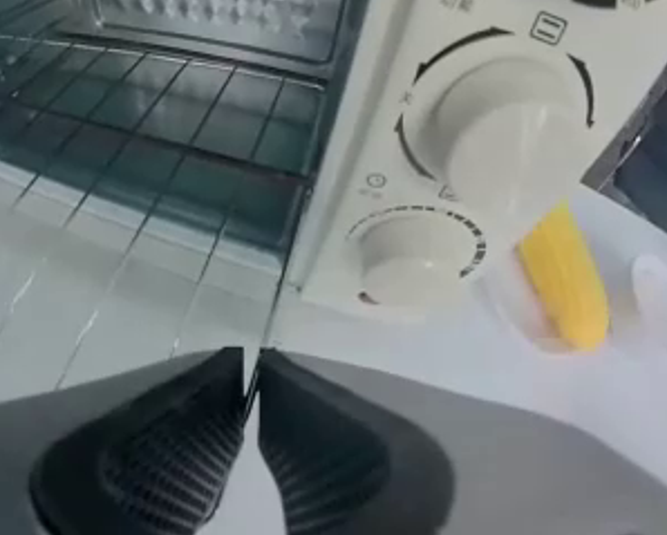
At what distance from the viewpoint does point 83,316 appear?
163 millimetres

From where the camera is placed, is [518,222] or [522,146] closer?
[522,146]

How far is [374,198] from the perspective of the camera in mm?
115

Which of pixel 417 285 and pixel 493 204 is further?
pixel 417 285

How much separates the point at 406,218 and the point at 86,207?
188mm

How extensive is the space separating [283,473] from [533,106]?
126mm

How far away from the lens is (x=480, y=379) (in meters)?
0.23

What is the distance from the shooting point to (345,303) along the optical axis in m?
0.19

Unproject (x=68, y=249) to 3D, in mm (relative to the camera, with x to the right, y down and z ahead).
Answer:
(-161, -3, 169)

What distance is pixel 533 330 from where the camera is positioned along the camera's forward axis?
0.813 ft

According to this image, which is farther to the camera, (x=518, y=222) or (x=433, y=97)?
(x=518, y=222)

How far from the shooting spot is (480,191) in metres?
0.09

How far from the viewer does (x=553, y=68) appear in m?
0.07

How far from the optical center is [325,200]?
125 millimetres

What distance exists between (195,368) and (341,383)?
0.04m

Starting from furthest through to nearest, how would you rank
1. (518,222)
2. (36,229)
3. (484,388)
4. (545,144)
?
1. (484,388)
2. (36,229)
3. (518,222)
4. (545,144)

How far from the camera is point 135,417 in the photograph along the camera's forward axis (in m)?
0.06

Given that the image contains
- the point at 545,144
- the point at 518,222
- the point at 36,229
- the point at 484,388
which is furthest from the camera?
the point at 484,388

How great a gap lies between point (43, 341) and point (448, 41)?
0.23m

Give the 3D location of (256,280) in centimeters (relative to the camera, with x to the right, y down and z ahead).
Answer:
(-4.3, 0.8, 18.8)

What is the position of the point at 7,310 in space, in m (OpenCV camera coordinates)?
(-0.187, 0.038, 0.145)

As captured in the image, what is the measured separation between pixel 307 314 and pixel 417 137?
148 mm
